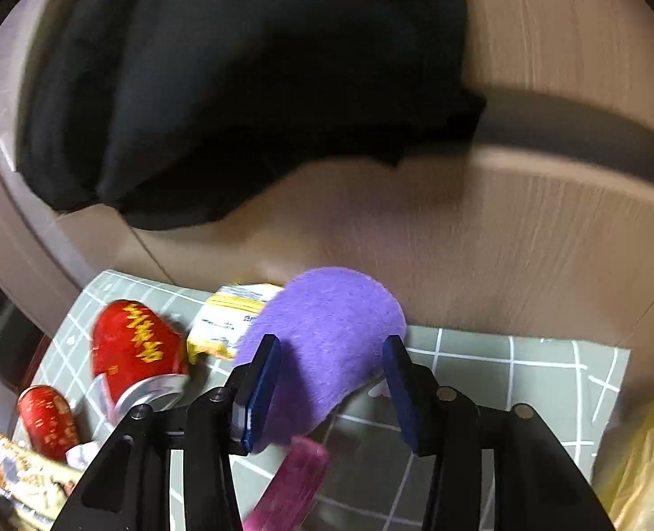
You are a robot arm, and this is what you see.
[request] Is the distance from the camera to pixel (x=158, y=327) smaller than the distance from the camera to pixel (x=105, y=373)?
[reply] nope
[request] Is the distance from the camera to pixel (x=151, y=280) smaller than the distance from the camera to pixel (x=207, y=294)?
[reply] nope
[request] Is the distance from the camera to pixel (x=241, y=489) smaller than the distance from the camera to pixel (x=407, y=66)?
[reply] nope
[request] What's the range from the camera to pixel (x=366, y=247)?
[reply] It's about 0.135 metres away.
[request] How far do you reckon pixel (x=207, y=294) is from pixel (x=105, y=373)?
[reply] roughly 0.123 metres
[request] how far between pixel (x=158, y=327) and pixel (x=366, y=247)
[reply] Roughly 0.157 metres.
